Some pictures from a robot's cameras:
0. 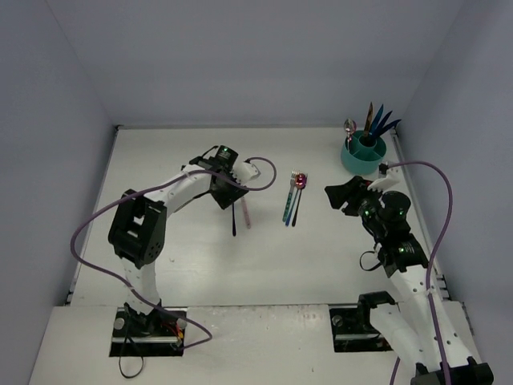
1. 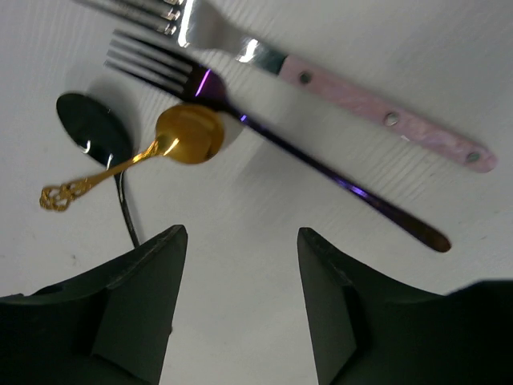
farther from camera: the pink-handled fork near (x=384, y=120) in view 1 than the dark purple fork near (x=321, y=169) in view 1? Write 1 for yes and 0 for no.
0

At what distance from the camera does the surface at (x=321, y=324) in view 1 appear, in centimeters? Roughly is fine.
10

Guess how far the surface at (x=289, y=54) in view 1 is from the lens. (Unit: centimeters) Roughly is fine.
15

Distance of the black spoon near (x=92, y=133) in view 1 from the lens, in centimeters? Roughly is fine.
17

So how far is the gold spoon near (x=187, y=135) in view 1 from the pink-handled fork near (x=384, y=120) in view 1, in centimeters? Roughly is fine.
10

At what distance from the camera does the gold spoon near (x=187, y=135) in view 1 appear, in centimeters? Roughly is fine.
16

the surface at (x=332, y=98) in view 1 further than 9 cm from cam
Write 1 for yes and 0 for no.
1

